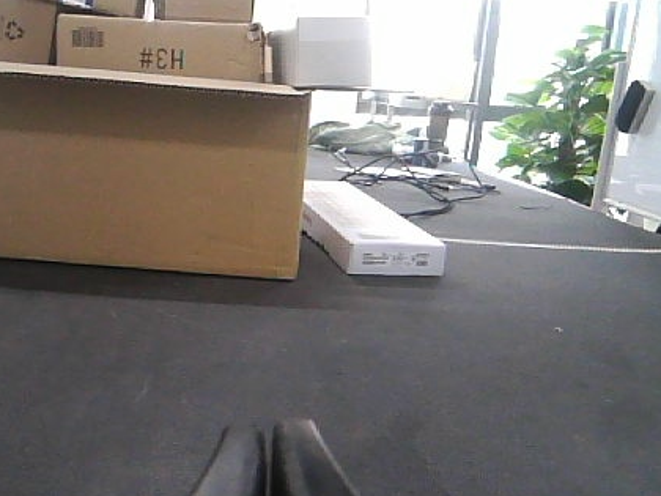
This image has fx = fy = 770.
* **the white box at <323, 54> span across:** 0.073 m
